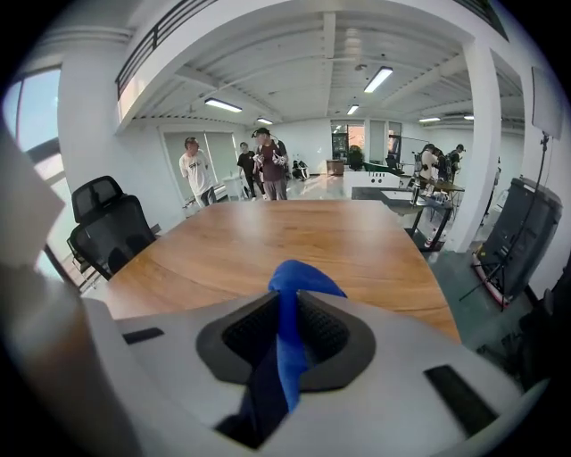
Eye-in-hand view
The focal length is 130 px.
The nearer to the camera, of the people located at column 268, row 161 and the blue cloth located at column 289, row 330, is the blue cloth.
Given the surface at column 398, row 234 and the surface at column 351, row 169, the farther one from the lens is the surface at column 351, row 169.
The depth at the surface at column 193, row 267 is 331 mm.
Comparing the surface at column 317, row 201 with the surface at column 276, row 248, the object at greater depth is the surface at column 317, row 201.
The z-distance from the camera to the surface at column 312, row 231 is 417 mm.
In camera coordinates, the surface at column 236, row 188 has a depth of 4323 mm.
In the real scene, the surface at column 312, row 231 and the blue cloth located at column 289, row 330 are separated by 340 mm, point to point.
